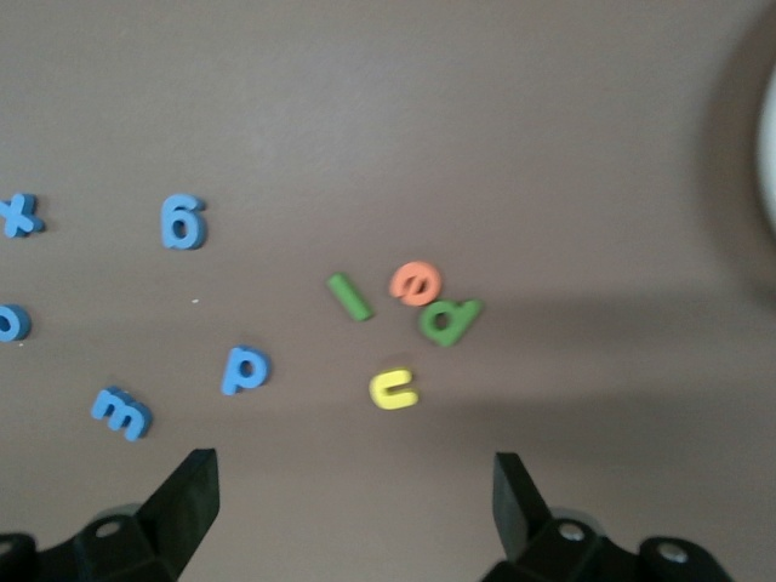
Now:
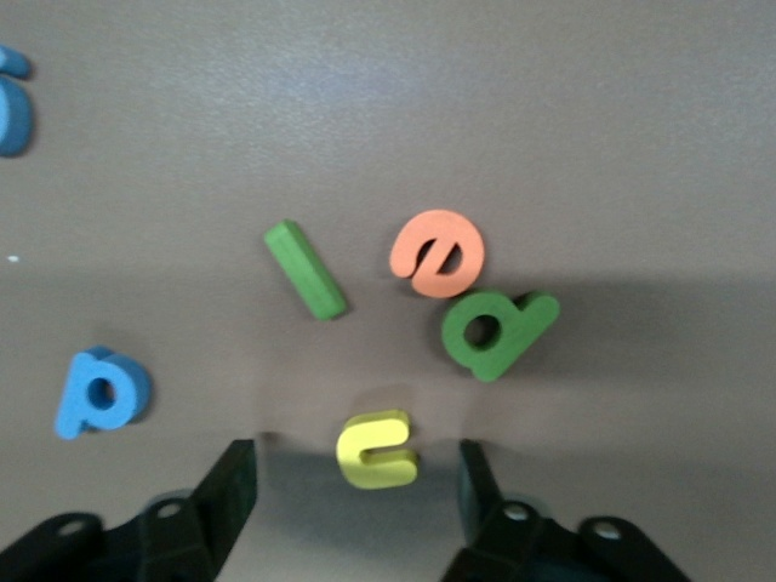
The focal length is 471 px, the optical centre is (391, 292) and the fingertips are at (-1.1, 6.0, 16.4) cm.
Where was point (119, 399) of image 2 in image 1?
[256, 371]
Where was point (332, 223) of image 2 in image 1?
[362, 271]
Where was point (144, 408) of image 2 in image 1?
[268, 375]
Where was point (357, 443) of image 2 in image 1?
[381, 384]
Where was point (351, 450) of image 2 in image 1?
[377, 389]
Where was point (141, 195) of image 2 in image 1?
[262, 263]
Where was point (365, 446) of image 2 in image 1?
[386, 386]
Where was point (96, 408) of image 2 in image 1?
[243, 377]
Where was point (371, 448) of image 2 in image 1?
[389, 387]
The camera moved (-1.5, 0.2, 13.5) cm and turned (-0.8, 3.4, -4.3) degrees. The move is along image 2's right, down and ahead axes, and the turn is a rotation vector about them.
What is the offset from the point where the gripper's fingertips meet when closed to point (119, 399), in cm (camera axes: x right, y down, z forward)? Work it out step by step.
In image 1: (256, 371)
Lens distortion: small
Without the rotation = (256, 371) rotated by (0.8, -3.4, 4.3) degrees = (220, 354)
Shift in x = 220 - 119 = 101 px
Pixels from centre = 220 - 391 = -171 px
Depth = (focal length * move right - pixels from centre * move ahead) / shift = (471 * (-1.5) - (-171) * 13.5) / 101 = (-706.5 - (-2308.5)) / 101 = 1602 / 101 = 15.9 cm
Right of the camera = (x - centre x) * depth / focal length = (119 - 391) * 15.9 / 471 = -9.2 cm
Down from the camera = (y - centre y) * depth / focal length = (399 - 292) * 15.9 / 471 = 3.6 cm
Offset = (right, down, depth) - fingertips = (-9.2, 3.6, 15.9) - (-1.1, 6.0, 16.4) = (-8.1, -2.4, -0.5) cm
Is that point where the fingertips would close? no
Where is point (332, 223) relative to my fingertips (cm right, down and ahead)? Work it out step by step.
In image 1: (362, 271)
Lens distortion: small
Without the rotation = (362, 271) rotated by (0.8, -3.4, 4.3) degrees = (336, 261)
Shift in y = 261 - 223 = 38 px
Pixels from centre = 261 - 292 = -31 px
Depth = (focal length * move down - pixels from centre * move ahead) / shift = (471 * 0.2 - (-31) * 13.5) / 38 = (94.2 - (-418.5)) / 38 = 512.7 / 38 = 13.5 cm
Right of the camera = (x - centre x) * depth / focal length = (332 - 391) * 13.5 / 471 = -1.7 cm
Down from the camera = (y - centre y) * depth / focal length = (223 - 292) * 13.5 / 471 = -2.0 cm
Offset = (right, down, depth) - fingertips = (-1.7, -2.0, 13.5) - (-1.1, 6.0, 16.4) = (-0.6, -8.0, -2.9) cm
Is that point where the fingertips would close? no
